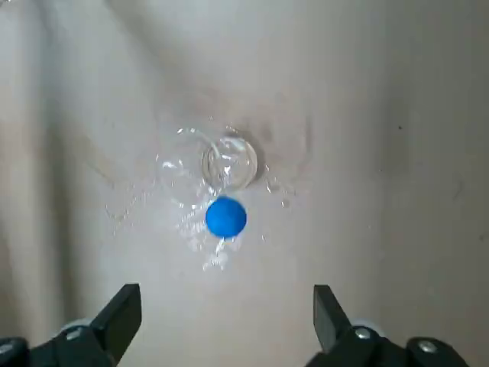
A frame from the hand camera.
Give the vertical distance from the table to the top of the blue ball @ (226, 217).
8 in
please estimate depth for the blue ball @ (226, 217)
9 in
